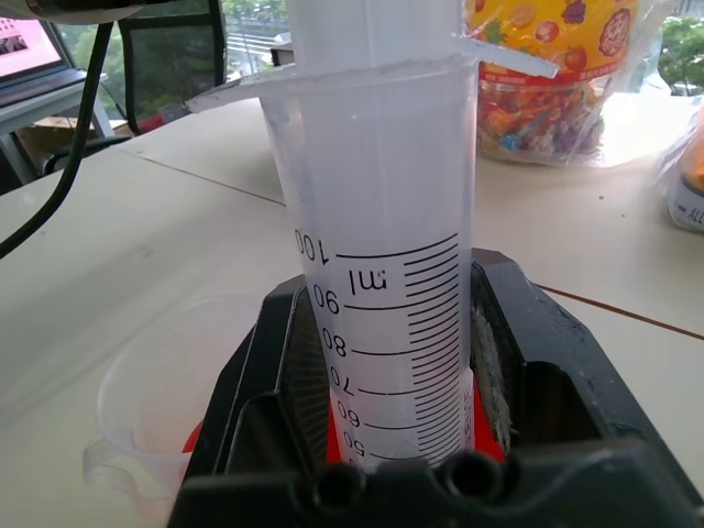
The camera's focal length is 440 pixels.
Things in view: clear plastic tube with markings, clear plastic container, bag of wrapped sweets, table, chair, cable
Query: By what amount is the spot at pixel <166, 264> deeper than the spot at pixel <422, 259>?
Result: About 0.260 metres.
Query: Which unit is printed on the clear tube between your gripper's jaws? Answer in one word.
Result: ml
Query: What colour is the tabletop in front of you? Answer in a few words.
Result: White or off-white
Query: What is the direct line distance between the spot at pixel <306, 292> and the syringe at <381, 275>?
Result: About 0.019 metres.
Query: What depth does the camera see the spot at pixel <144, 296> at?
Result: About 0.303 metres.
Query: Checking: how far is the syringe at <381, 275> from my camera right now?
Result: About 0.071 metres.
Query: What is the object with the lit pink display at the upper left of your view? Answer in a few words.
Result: A computer screen
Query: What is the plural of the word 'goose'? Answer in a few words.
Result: Geese
